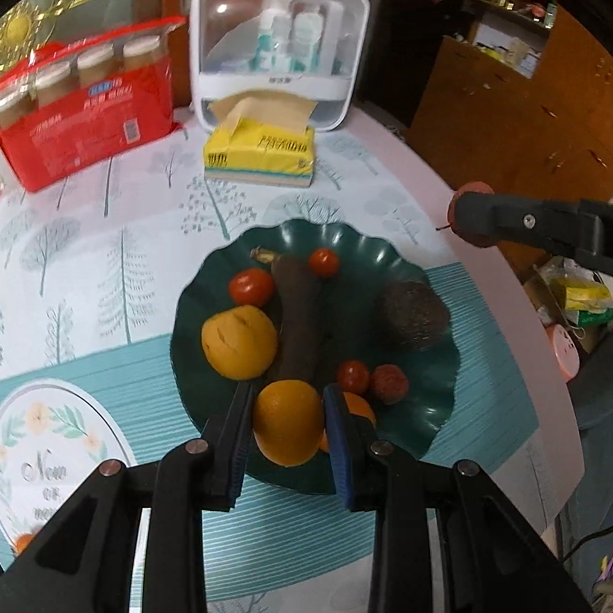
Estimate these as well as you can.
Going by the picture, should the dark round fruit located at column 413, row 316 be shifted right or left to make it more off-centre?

right

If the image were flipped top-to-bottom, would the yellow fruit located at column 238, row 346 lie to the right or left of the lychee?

left

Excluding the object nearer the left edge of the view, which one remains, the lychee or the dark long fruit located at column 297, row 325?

the lychee

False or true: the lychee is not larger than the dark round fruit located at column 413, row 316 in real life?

true

